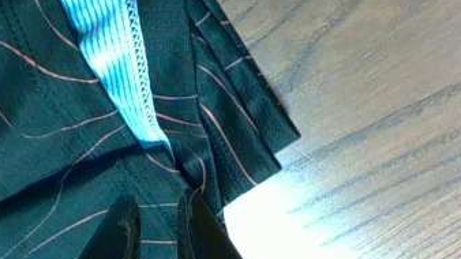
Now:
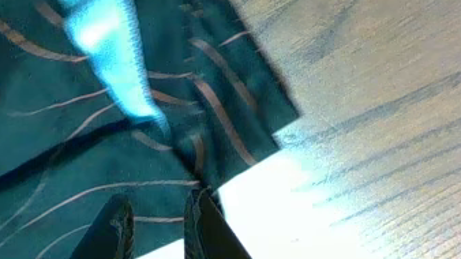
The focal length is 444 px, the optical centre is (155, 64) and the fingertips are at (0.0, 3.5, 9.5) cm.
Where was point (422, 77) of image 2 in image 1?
[386, 106]
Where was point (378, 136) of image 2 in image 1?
[348, 164]
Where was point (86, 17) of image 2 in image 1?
[97, 42]
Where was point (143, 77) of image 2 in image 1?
[149, 99]
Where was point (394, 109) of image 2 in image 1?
[363, 138]
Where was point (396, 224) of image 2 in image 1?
[371, 248]
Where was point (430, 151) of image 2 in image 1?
[399, 176]
